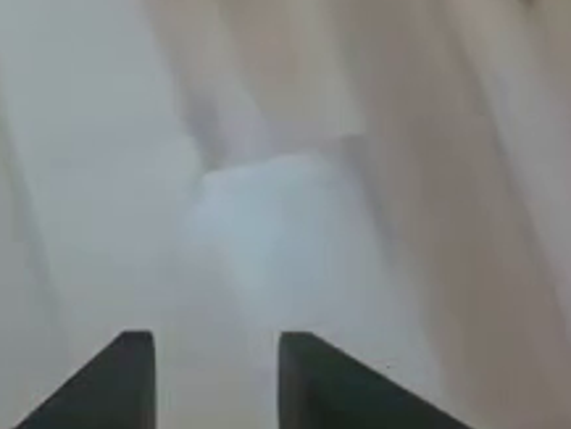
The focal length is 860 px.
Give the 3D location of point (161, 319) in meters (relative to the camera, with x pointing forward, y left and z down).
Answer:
(0.203, 0.030, 0.025)

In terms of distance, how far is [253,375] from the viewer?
20.7 cm

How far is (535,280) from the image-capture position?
0.764ft

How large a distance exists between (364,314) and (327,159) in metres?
0.040

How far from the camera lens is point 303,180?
220 mm

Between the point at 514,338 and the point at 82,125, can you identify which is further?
the point at 514,338

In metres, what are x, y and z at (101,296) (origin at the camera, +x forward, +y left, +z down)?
(0.200, 0.044, 0.019)

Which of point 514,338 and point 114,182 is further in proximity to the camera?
point 514,338

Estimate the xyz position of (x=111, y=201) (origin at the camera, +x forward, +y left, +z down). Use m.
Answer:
(0.205, 0.042, -0.003)

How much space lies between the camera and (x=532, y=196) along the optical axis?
237 millimetres

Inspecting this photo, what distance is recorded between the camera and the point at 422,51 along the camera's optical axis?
236mm

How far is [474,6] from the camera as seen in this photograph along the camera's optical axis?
243 millimetres

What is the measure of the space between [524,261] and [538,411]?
3.8 centimetres

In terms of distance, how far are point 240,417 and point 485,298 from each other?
0.230ft

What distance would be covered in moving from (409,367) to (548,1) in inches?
4.28

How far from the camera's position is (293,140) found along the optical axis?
22.1cm

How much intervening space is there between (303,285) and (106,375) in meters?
0.128

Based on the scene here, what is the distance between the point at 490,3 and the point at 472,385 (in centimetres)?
10.2

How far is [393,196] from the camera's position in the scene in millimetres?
226

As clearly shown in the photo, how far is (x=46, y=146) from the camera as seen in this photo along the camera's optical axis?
0.202 m
